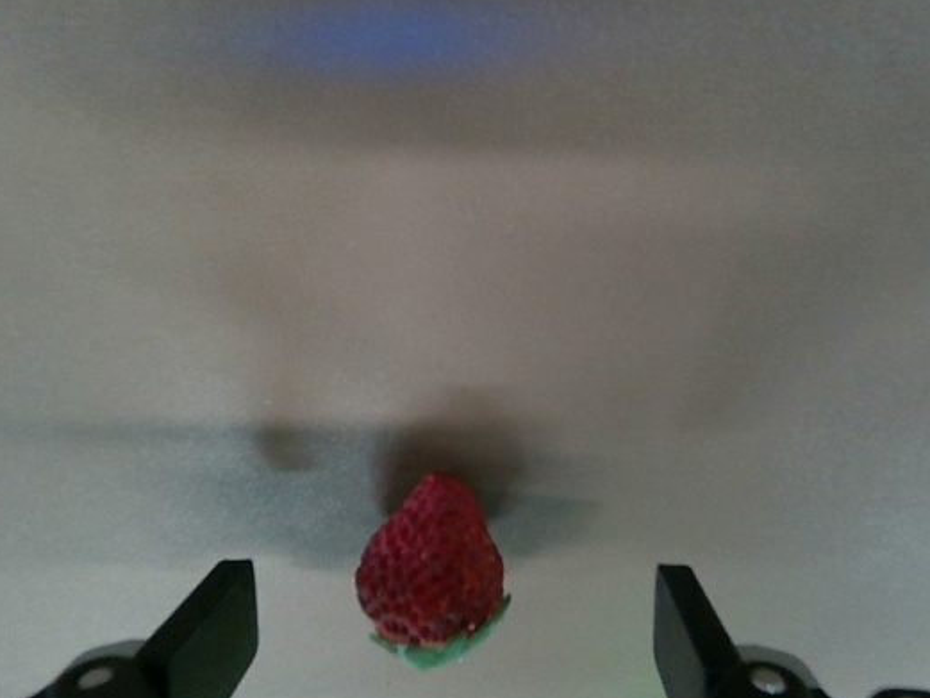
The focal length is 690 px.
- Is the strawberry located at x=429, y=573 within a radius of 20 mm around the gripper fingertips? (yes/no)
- no
